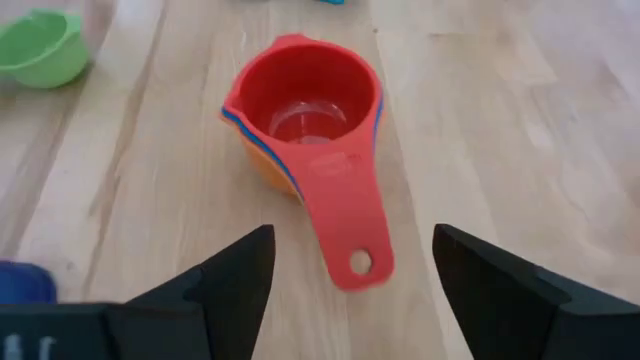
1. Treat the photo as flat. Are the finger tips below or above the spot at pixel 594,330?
In the photo, the finger tips are above the spot at pixel 594,330.
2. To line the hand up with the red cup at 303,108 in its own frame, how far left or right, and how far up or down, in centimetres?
It's 2.2 centimetres to the left and 2.6 centimetres up.
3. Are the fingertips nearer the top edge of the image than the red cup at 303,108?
No.
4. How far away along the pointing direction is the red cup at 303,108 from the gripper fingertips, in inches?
Around 4.6 inches forward.
